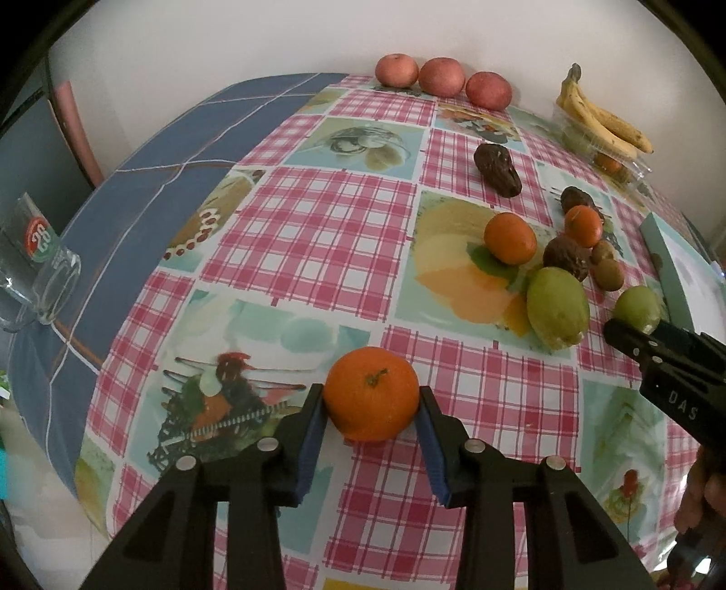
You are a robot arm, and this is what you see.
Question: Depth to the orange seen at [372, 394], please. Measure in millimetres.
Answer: The depth is 95 millimetres.

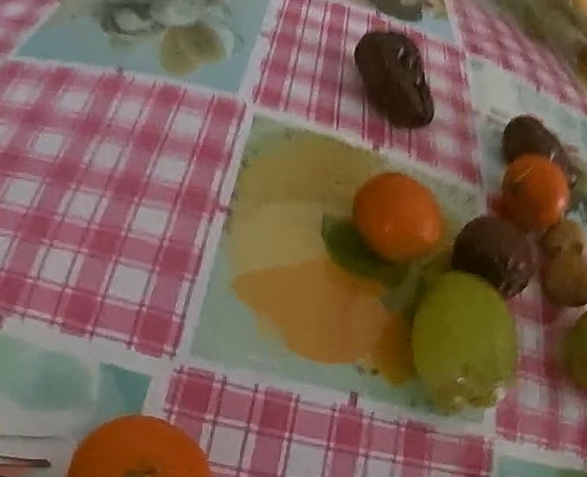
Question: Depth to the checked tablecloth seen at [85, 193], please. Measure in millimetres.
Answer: The depth is 168 millimetres.

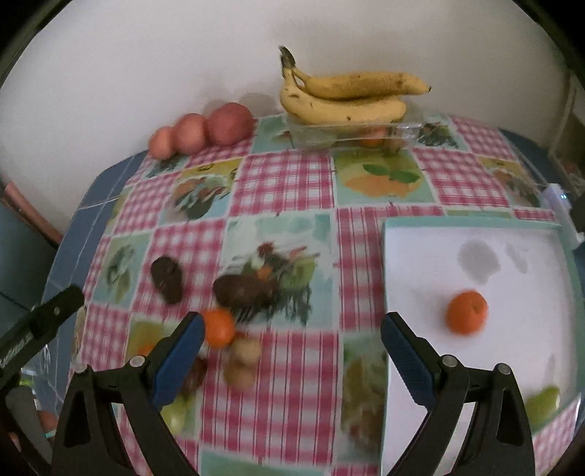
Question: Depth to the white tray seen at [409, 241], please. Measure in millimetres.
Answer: The depth is 193 millimetres.

